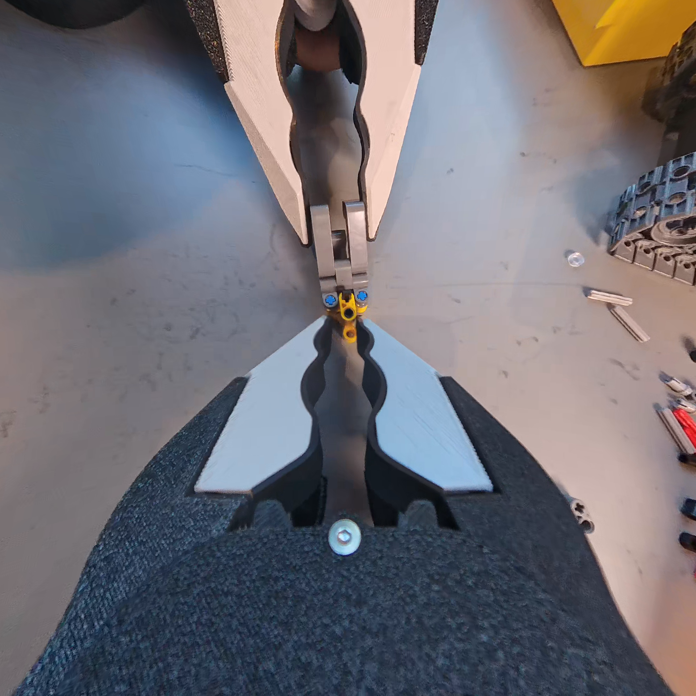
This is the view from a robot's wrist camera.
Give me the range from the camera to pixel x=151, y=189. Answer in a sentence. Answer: Looking through the camera, pixel x=151, y=189 is about 0.171 meters away.
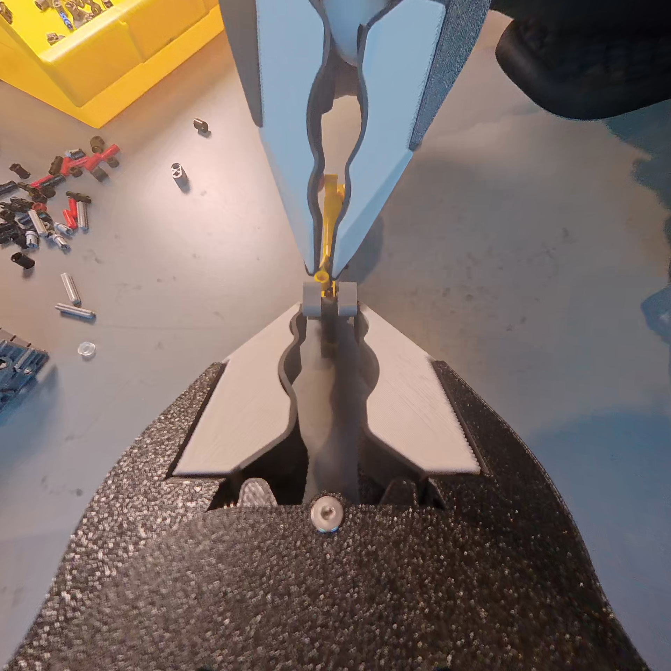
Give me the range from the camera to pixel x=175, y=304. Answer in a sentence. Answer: Looking through the camera, pixel x=175, y=304 is about 0.178 meters away.
